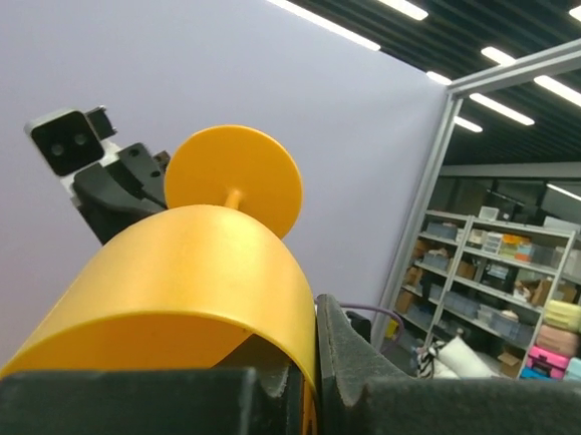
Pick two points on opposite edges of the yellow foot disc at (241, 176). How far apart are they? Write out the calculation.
True span: about 7.0 cm
Endpoints: (173, 158), (301, 192)
Span in the image = sqrt((301 - 173)^2 + (192 - 158)^2) = 132 px
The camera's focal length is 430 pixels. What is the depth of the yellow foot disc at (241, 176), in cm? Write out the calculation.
Depth = focal length * true span / span in the image = 430 * 7.0 / 132 = 22.8 cm
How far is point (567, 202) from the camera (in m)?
4.405
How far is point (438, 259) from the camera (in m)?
5.049
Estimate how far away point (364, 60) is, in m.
0.857
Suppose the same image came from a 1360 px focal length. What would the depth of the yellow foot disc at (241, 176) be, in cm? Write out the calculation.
Depth = focal length * true span / span in the image = 1360 * 7.0 / 132 = 72.1 cm
